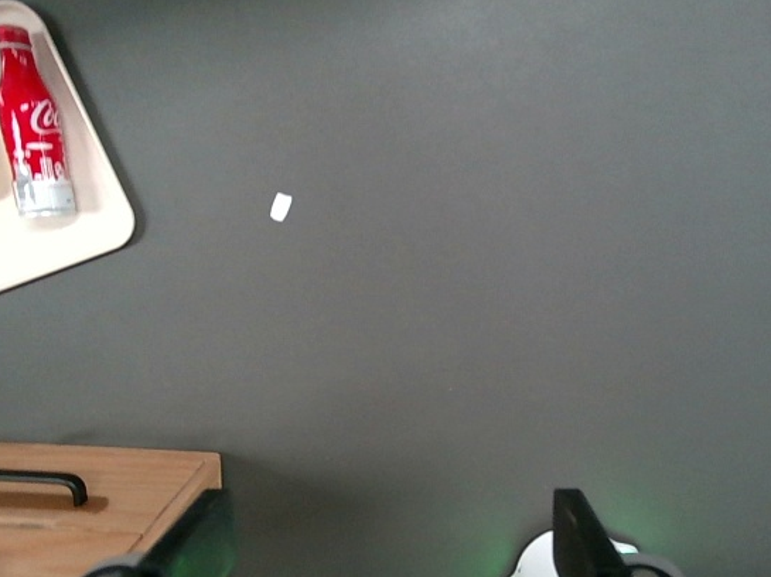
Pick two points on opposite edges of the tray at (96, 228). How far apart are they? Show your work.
True span ≈ 26.4 cm
Opposite edges: (48, 31), (48, 275)
Apparent span = 275 - 31 = 244 px
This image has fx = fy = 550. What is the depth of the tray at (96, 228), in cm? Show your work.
Depth = focal length * true span / apparent span = 550 * 26.4 / 244 = 59.5 cm
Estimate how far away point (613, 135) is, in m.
0.617
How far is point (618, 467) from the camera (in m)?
0.709
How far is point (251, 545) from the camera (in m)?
0.717
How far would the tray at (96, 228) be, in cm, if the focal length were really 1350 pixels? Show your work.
Depth = focal length * true span / apparent span = 1350 * 26.4 / 244 = 146.1 cm
